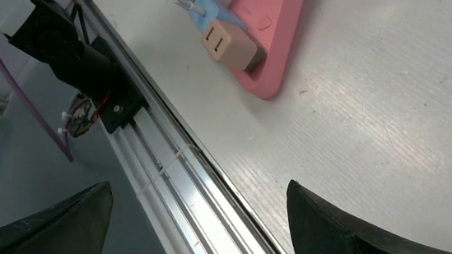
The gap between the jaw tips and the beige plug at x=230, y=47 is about 0.162 m.
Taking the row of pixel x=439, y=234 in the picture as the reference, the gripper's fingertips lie above it.
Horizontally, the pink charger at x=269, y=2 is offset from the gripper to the right.
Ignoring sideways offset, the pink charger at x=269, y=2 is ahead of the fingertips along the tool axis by 0.224 m.
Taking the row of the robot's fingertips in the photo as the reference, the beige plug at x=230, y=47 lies above it.
